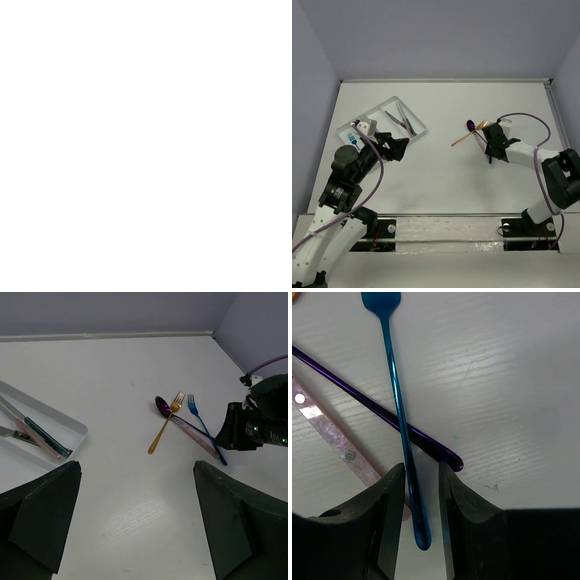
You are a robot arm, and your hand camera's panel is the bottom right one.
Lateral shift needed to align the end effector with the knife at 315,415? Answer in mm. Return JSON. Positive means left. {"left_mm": 68}
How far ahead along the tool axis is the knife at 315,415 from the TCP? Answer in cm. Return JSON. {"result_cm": 2.7}
